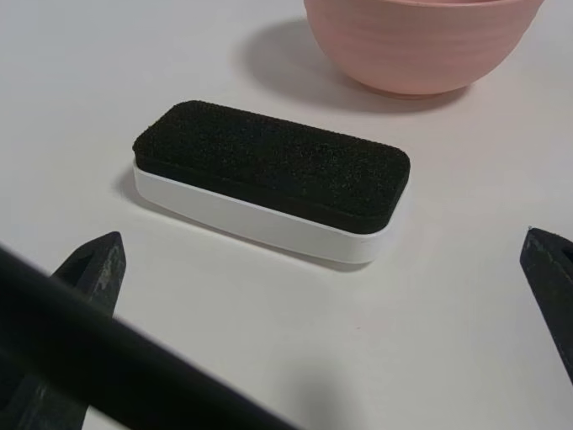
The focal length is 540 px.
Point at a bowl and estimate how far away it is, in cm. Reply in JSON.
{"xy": [420, 18], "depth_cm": 27.2}
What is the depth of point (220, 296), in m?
0.229
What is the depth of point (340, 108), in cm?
33.9
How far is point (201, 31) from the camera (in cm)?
41.9
